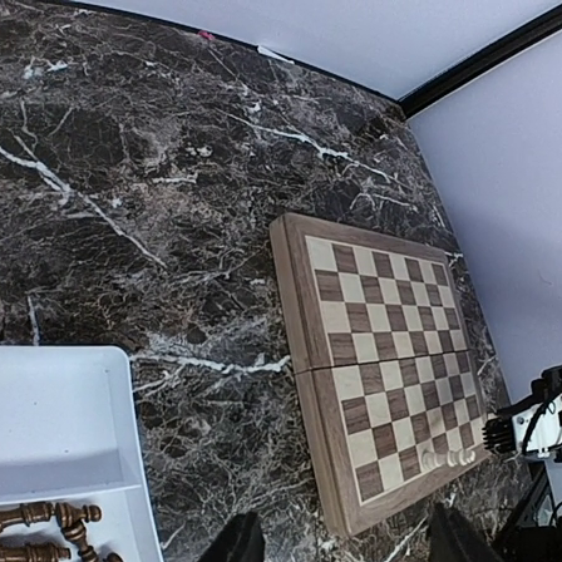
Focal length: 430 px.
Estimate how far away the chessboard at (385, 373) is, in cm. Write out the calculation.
Physical size: about 28.2 cm
Edge pixels: (357, 228), (411, 502)
Size in the image = sqrt((411 - 357)^2 + (502 - 228)^2) = 279 px
Distance from the camera = focal length * physical size / size in the image = 430 * 28.2 / 279 = 43.5 cm
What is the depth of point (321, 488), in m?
0.336
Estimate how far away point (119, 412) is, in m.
0.232
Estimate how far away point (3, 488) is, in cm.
17.5
